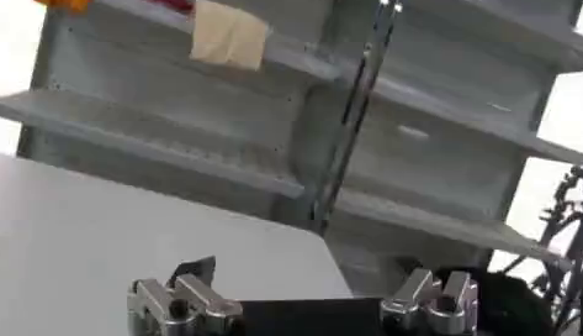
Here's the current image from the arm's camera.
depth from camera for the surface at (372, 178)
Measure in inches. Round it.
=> 64 in.
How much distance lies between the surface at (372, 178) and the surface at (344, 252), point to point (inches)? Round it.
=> 12 in.
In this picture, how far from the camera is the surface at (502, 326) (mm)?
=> 1290 mm.
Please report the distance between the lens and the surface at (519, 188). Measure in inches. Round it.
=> 70 in.
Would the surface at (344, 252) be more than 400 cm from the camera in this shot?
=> No.
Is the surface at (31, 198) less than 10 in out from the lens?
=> No.
